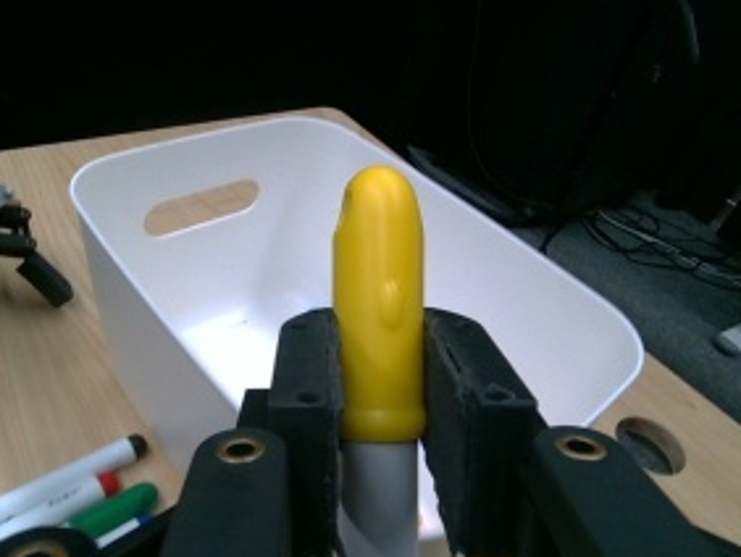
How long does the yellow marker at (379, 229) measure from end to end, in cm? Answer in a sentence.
The longest side of the yellow marker at (379, 229) is approximately 5.1 cm.
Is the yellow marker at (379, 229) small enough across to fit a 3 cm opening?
Yes
